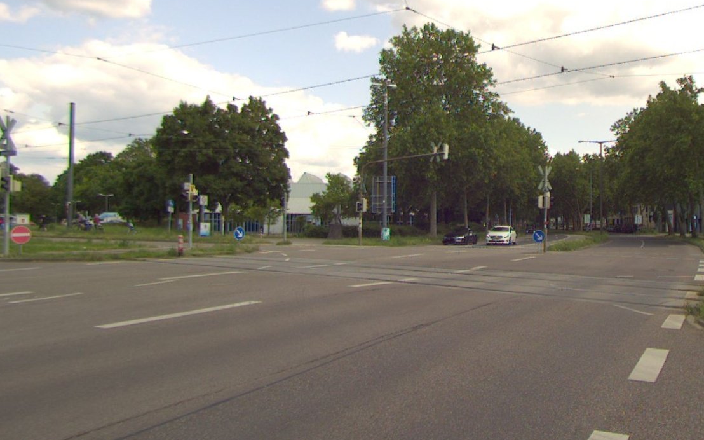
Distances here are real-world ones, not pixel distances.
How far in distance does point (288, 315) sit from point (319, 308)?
0.74 metres

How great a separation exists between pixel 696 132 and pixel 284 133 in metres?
38.2

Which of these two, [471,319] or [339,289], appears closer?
[471,319]

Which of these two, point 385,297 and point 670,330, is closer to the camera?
point 670,330

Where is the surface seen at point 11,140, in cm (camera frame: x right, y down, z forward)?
(-1306, -298, 2696)

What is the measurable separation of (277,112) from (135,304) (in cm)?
5585

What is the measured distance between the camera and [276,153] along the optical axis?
2374 inches

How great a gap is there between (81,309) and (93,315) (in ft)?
2.26

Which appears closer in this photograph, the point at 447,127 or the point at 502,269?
the point at 502,269

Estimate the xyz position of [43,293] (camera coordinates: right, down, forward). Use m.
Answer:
(-5.32, 1.24, 12.06)

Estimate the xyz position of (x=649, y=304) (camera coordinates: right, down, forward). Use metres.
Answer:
(5.00, 1.37, 9.93)

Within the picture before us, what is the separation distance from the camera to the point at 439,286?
12941 mm

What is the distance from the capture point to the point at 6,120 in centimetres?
2679

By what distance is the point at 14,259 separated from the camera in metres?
22.2

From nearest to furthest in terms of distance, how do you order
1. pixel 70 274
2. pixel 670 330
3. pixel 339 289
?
pixel 670 330 < pixel 339 289 < pixel 70 274

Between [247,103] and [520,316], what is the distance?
56.4m

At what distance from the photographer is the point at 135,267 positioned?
18.0 m

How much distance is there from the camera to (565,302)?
10.1m

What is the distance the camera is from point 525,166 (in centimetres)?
7429

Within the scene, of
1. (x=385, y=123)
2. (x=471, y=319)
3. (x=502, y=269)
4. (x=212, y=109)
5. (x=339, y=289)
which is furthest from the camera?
(x=212, y=109)

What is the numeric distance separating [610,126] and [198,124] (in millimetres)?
45867

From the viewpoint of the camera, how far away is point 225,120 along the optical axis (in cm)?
5827

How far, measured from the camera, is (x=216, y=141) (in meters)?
57.3
